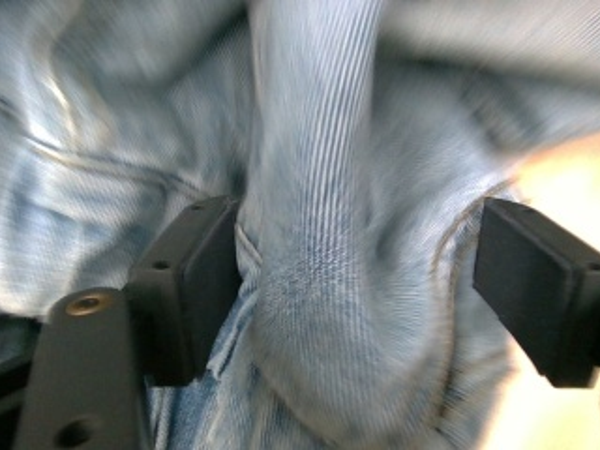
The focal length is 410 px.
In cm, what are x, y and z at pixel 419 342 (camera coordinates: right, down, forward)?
(3.6, 3.5, 12.0)

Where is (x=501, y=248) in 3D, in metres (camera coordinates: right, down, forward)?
(0.050, 0.006, 0.097)

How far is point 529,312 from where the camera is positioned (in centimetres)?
8.6

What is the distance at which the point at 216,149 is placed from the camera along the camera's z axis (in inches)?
6.60

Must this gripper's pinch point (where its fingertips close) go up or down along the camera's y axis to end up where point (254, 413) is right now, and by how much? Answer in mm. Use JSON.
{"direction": "down", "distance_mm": 47}

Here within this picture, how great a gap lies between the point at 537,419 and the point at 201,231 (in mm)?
133

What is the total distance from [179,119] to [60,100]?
43 mm

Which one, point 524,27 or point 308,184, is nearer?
point 308,184

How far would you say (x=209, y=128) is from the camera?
16.9 centimetres

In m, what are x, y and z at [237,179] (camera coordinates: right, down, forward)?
(-0.025, -0.018, 0.165)

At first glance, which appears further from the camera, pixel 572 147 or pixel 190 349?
pixel 572 147

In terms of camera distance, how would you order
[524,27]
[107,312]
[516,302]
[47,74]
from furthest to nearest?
[47,74] > [524,27] > [516,302] > [107,312]

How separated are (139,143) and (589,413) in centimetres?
19.4

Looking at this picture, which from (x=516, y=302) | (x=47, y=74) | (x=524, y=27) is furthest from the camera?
(x=47, y=74)

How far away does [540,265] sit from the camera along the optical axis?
0.268ft

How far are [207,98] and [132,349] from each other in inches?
5.02

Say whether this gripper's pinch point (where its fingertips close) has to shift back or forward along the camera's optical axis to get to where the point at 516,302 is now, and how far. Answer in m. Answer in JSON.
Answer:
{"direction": "back", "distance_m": 0.021}

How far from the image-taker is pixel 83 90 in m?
0.162

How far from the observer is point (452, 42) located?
13.0cm

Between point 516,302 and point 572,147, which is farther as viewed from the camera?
point 572,147

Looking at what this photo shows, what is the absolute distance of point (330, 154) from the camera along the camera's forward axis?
8.9 centimetres

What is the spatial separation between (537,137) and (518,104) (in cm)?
1.7

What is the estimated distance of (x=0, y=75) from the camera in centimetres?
16.3

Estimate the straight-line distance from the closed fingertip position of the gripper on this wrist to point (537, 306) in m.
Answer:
0.045

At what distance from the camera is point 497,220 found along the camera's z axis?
99 millimetres

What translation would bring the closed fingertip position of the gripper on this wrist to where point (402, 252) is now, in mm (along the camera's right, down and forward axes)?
(17, 2, 26)
